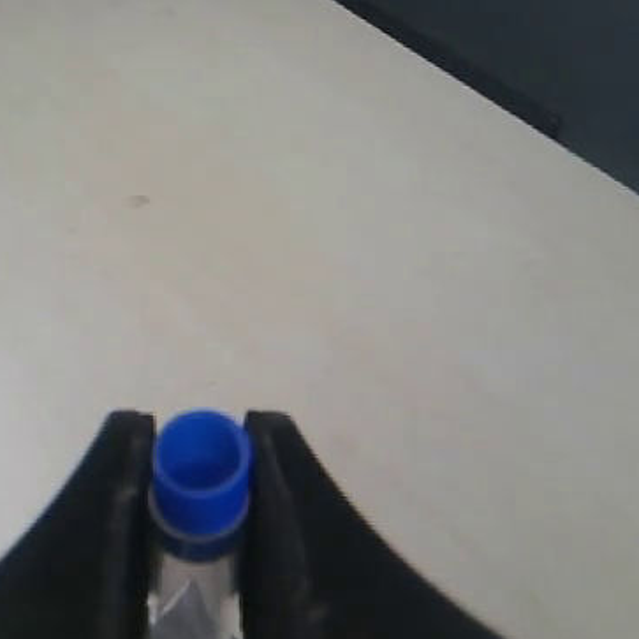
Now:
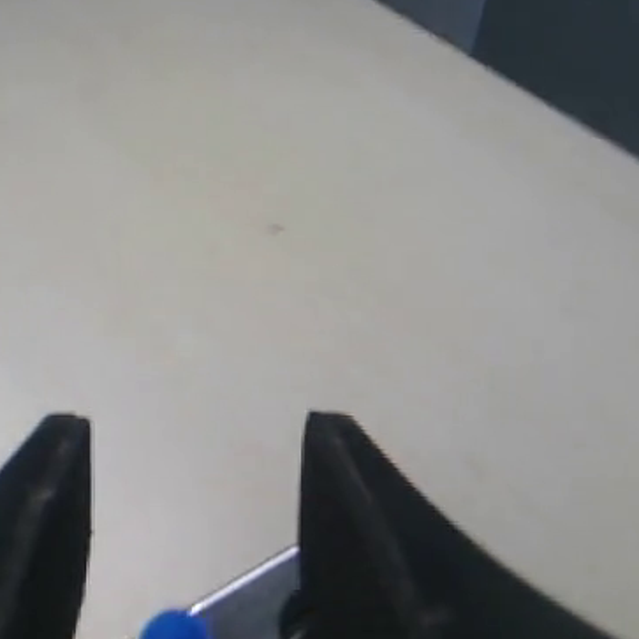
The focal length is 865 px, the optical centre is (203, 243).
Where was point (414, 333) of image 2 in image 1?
[282, 311]
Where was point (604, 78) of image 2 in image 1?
[479, 11]
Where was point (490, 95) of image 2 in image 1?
[360, 46]
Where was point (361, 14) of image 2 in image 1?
out of view
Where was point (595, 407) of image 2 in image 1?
[459, 378]
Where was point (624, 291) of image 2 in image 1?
[488, 252]
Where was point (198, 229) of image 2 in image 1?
[57, 209]
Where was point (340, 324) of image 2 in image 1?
[207, 307]
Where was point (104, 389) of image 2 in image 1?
out of view
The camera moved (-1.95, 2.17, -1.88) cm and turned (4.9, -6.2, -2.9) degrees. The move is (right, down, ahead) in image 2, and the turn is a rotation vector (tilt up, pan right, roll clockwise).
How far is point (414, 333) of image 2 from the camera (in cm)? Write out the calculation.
Match in image 1: (282, 311)
Lens distortion: small
With the camera's turn undone = (282, 311) rotated by (-4.9, 6.2, 2.9) degrees = (374, 394)
Parallax in y = 394 - 333 = 61 px
Pixels from centre = 394 - 243 = 151 px
Depth = (focal length * move down - pixels from centre * move ahead) / parallax = (865 * 2.17 - 151 * (-1.88)) / 61 = (1877.05 - (-283.88)) / 61 = 2160.93 / 61 = 35.4 cm
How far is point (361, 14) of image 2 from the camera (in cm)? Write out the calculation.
Match in image 1: out of view, so can't triangulate
Depth ≈ 58.3 cm
